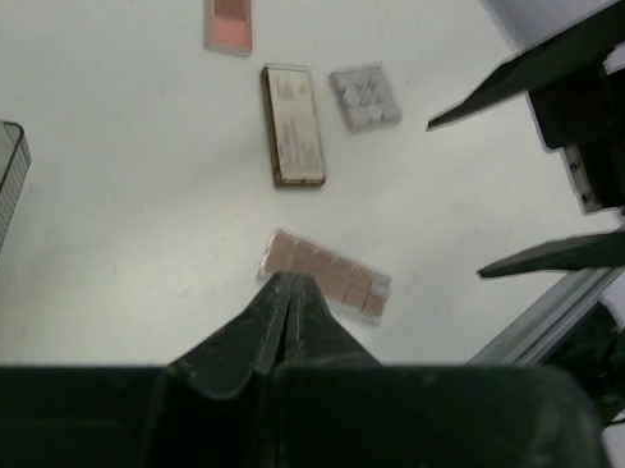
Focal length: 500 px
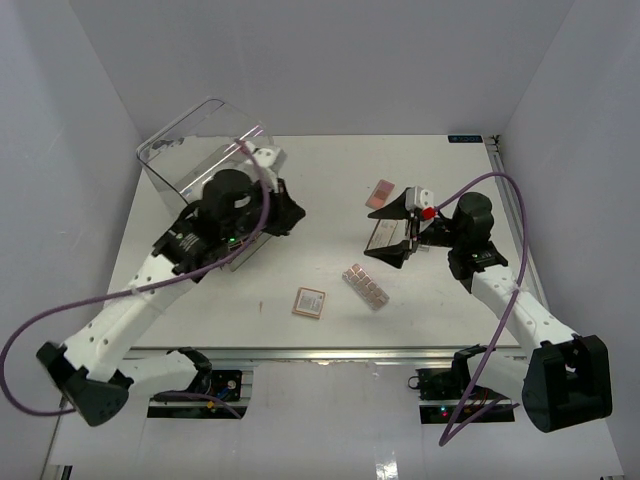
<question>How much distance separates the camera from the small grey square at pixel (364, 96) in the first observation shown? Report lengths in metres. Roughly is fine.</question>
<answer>0.54 m</answer>
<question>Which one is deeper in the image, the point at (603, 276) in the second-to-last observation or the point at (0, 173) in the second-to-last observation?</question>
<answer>the point at (603, 276) in the second-to-last observation</answer>
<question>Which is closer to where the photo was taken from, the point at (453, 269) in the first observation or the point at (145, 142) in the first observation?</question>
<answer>the point at (145, 142) in the first observation</answer>
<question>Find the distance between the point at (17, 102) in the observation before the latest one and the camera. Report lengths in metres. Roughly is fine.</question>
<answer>0.42 m</answer>
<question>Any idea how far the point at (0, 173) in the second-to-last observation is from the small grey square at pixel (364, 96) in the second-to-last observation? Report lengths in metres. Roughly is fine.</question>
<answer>0.36 m</answer>
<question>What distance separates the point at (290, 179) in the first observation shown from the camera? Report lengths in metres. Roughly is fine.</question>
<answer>0.49 m</answer>
